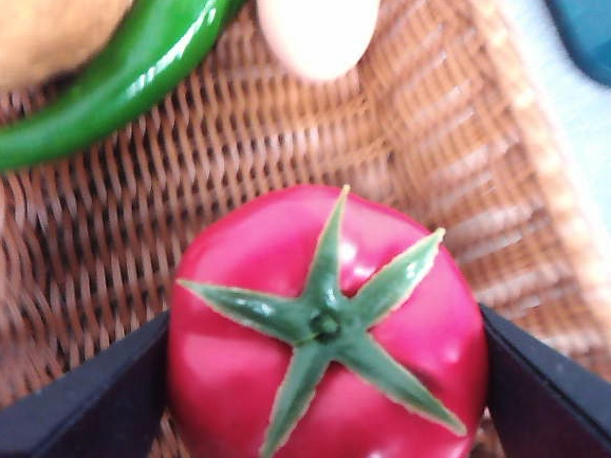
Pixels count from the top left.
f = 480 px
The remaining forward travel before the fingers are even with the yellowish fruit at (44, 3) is 36 millimetres.
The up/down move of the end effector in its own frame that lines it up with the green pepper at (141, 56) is 61 millimetres up.
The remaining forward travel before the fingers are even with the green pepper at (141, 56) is 65 millimetres.
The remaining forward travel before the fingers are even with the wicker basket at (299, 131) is 82 millimetres.
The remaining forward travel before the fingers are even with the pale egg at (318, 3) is 70 millimetres.
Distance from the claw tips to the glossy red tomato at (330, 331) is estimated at 21 millimetres.
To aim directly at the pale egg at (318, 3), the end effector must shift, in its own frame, up.
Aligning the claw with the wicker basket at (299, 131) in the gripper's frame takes 12 millimetres left and 32 millimetres up.
